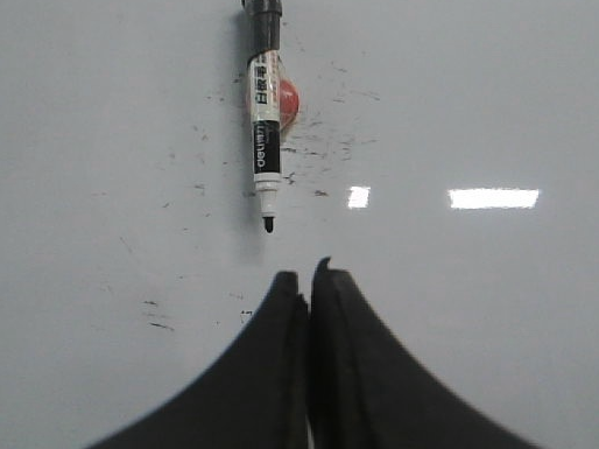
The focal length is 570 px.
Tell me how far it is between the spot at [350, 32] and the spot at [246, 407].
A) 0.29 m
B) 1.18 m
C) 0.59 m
A)
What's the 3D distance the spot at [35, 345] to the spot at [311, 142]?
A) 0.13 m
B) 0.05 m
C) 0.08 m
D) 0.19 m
D)
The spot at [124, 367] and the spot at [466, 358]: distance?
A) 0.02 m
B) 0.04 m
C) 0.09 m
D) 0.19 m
D)
